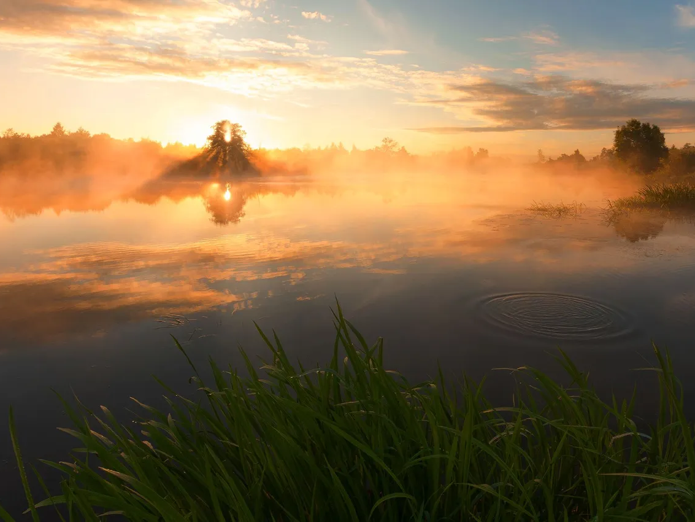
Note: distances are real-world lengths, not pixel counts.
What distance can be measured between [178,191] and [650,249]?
32.0m

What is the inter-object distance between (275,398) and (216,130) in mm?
69476

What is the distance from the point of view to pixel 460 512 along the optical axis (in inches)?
96.6

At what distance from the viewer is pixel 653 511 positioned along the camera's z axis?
2.54 metres

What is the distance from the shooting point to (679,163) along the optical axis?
4268 cm

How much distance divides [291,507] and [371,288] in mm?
7195

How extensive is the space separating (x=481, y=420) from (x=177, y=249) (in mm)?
12526

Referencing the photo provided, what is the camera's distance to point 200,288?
32.3 feet

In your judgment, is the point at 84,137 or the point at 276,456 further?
the point at 84,137

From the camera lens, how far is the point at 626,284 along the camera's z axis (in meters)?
9.57

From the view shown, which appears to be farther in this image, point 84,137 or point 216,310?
point 84,137

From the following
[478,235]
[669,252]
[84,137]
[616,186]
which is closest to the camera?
[669,252]

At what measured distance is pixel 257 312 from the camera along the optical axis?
27.6 feet

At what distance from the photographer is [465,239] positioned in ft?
48.2

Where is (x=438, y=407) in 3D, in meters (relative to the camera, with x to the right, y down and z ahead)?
(0.51, 0.82, 2.65)

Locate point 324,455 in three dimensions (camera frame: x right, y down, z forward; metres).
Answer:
(-0.12, 1.00, 2.46)

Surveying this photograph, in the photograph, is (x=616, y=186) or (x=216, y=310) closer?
(x=216, y=310)

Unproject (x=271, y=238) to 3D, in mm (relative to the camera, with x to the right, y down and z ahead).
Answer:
(-2452, -725, 15451)

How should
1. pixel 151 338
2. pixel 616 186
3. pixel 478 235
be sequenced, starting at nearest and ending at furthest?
1. pixel 151 338
2. pixel 478 235
3. pixel 616 186

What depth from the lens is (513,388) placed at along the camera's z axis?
5.59 meters

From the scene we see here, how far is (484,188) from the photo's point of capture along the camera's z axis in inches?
1786

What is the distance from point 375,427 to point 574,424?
1.19 m

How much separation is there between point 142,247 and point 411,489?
13652 millimetres
